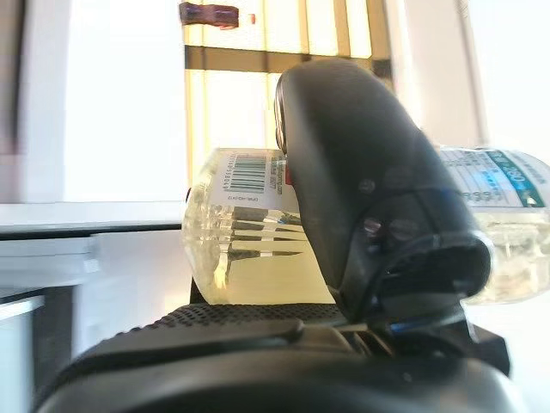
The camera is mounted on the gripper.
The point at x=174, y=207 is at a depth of 10.8 inches.
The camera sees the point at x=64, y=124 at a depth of 10.6 inches.
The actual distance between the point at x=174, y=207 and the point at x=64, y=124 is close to 5.5 inches.
